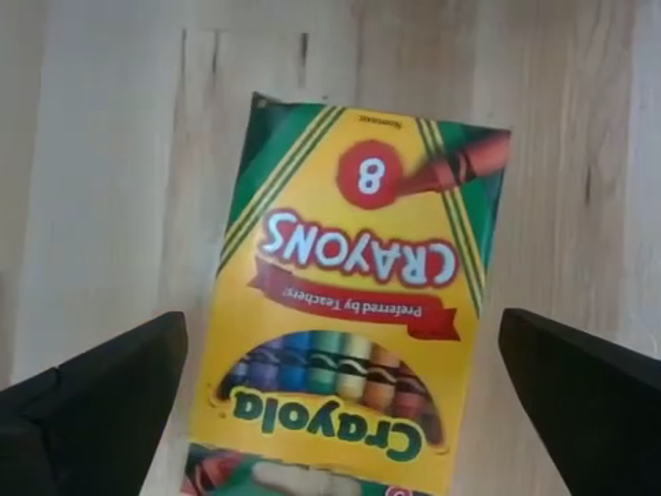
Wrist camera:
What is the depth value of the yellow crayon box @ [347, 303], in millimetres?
around 117 mm

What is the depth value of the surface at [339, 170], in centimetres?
around 11.9 cm

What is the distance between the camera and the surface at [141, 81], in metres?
around 0.133 m

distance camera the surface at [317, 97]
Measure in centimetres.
around 13.2 cm

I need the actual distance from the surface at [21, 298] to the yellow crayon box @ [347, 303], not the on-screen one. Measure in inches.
around 3.9 in

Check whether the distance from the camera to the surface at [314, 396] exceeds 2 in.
yes

